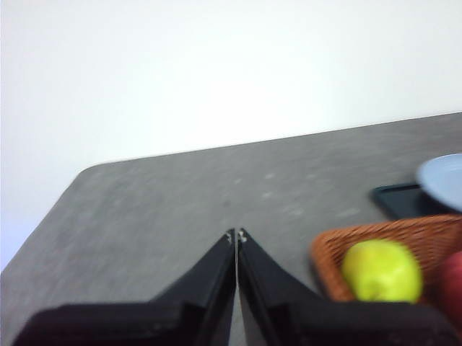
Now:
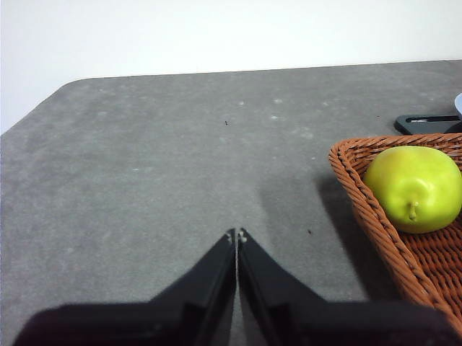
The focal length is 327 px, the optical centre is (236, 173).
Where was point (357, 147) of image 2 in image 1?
[335, 238]
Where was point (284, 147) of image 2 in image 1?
[277, 226]
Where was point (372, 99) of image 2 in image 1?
[351, 168]
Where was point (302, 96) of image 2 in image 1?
[291, 169]
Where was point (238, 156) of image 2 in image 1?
hidden
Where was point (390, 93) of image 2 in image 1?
[366, 160]
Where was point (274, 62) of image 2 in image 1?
[264, 135]
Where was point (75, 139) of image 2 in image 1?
[97, 232]
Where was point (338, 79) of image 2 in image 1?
[321, 148]
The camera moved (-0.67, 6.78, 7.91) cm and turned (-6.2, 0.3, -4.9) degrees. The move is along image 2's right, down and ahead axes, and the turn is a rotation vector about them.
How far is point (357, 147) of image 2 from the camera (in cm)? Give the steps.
Same point in image 1: (335, 238)
Lens distortion: small
Without the rotation = (335, 238) rotated by (6.2, -0.3, 4.9) degrees = (327, 210)
Parallax in y = 210 - 147 = 63 px
Pixels from centre = 210 - 173 = 37 px
Depth = (focal length * move down - pixels from centre * move ahead) / parallax = (327 * 6.78 - 37 * 7.91) / 63 = (2217.06 - 292.67) / 63 = 1924.39 / 63 = 30.5 cm
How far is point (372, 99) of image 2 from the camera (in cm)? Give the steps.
Same point in image 1: (351, 168)
Lens distortion: small
Without the rotation = (351, 168) rotated by (6.2, -0.3, 4.9) degrees = (351, 142)
Parallax in y = 142 - 99 = 43 px
Pixels from centre = 142 - 173 = -31 px
Depth = (focal length * move down - pixels from centre * move ahead) / parallax = (327 * 6.78 - (-31) * 7.91) / 43 = (2217.06 - (-245.21)) / 43 = 2462.27 / 43 = 57.3 cm
